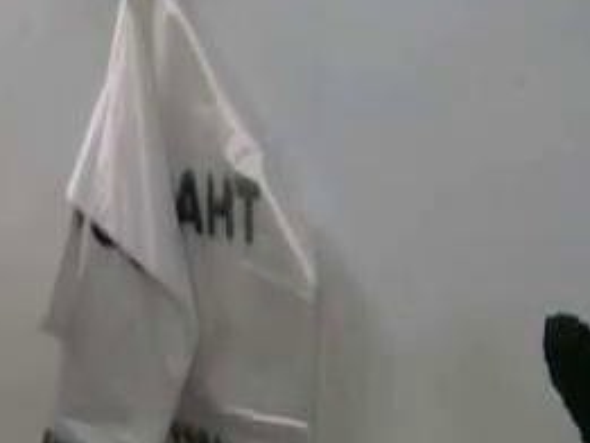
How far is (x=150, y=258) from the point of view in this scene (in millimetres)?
511

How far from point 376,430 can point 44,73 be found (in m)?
0.33

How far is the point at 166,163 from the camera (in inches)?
20.67

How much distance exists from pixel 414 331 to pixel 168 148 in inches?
7.67

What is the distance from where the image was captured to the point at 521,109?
46.0 centimetres

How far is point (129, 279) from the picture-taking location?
517mm

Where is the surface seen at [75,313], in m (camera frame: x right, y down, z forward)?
(-0.162, 0.050, 0.520)

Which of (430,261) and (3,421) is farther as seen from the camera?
(3,421)

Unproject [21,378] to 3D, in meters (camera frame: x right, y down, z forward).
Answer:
(-0.239, 0.102, 0.604)

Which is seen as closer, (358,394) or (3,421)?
(358,394)

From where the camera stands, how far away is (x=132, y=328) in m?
0.52

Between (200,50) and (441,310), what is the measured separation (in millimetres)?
209

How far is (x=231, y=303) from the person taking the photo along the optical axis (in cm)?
51.2

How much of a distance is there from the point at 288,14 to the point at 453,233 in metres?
0.15

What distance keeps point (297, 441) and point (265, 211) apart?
0.12 m

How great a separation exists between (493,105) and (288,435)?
0.20m

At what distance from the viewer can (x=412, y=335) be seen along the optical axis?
19.22 inches

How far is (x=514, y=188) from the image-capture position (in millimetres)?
463

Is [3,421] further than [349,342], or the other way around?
[3,421]

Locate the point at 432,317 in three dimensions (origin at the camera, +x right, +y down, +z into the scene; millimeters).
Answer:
(84, 47, 483)

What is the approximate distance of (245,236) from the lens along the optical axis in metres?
0.50
